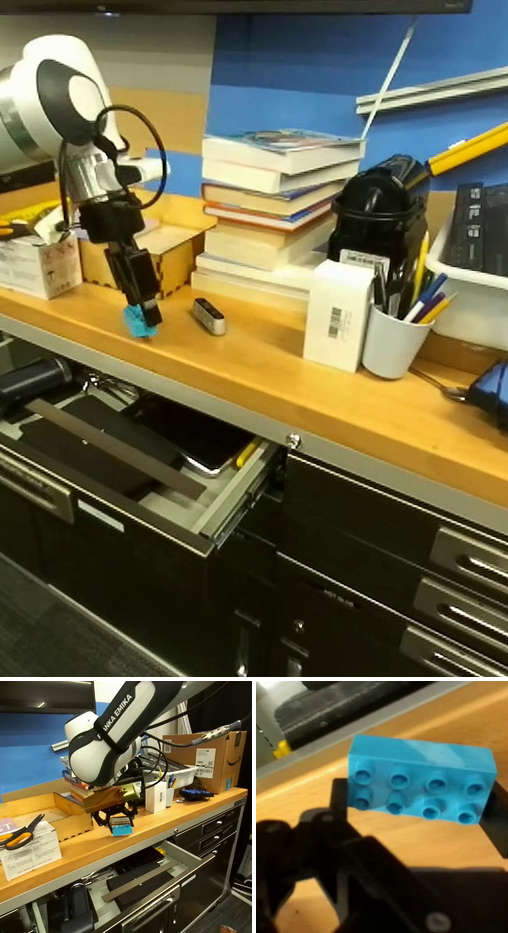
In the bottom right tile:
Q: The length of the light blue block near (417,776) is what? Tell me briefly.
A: About 6.2 centimeters, I think.
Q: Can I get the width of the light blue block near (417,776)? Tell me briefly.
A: roughly 3.5 centimeters
